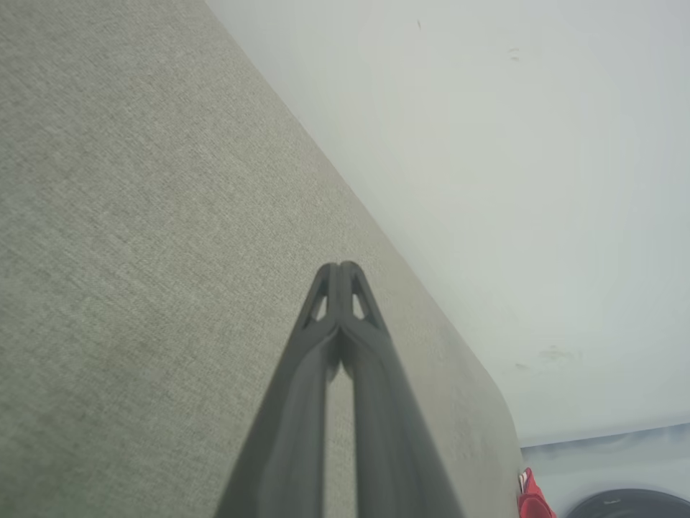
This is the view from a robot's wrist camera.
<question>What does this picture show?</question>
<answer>A close view over a gripper's grey fingers shows a grey-beige textured surface beside a plain white surface, with something red and something dark in the lower right corner.</answer>
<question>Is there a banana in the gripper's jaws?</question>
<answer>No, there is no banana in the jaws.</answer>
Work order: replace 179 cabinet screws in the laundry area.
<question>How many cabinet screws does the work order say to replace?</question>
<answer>The work order says to replace 179 cabinet screws.</answer>
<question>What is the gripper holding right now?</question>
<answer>The gripper isn't visibly holding anything; its fingers are closed together.</answer>
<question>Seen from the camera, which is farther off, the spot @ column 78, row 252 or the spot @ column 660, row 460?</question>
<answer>spot @ column 660, row 460</answer>
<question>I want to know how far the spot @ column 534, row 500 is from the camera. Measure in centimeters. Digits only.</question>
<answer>50.2</answer>
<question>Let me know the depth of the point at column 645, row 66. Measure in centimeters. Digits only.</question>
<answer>46.1</answer>
